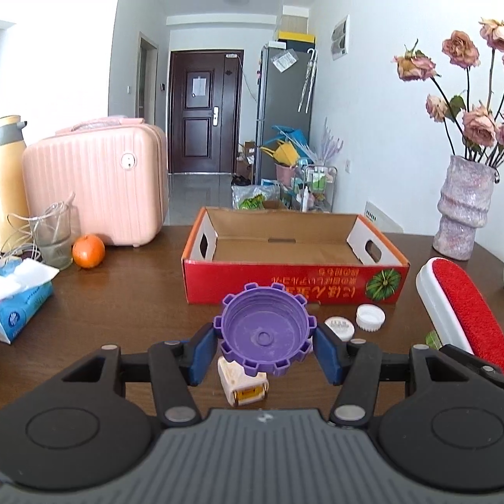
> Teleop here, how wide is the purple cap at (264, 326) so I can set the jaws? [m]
I'd say 0.046 m.
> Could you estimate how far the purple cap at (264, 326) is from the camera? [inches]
It's roughly 6.0 in from the lens.
